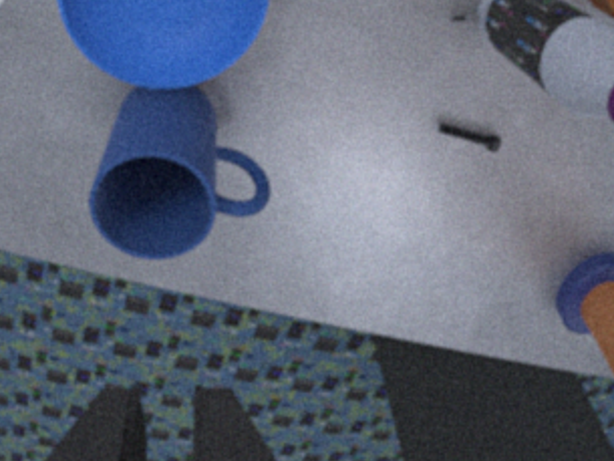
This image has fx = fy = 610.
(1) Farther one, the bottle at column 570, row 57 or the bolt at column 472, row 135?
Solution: bolt
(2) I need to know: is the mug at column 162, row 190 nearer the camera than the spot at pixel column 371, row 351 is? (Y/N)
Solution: Y.
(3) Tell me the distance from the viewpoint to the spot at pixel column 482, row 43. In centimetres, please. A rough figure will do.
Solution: 42
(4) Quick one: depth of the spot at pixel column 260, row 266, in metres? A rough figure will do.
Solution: 0.51
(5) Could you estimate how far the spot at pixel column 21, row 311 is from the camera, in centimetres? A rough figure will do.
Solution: 164
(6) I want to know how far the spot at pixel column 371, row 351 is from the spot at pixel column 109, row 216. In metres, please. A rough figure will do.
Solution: 1.61
